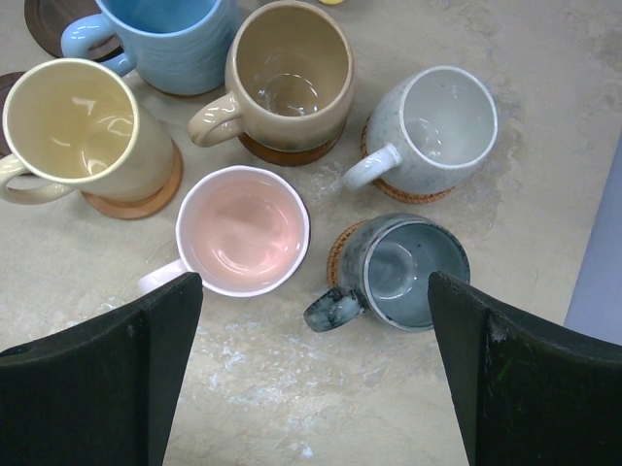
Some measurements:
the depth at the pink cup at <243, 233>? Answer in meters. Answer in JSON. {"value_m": 0.341}
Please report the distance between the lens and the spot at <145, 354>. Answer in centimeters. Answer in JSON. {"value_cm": 10.1}
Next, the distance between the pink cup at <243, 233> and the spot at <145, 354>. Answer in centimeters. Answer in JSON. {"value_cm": 24.3}
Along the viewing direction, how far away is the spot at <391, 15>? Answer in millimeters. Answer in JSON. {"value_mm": 375}
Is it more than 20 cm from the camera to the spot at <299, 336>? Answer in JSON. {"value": true}
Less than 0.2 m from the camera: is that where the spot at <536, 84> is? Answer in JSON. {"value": false}
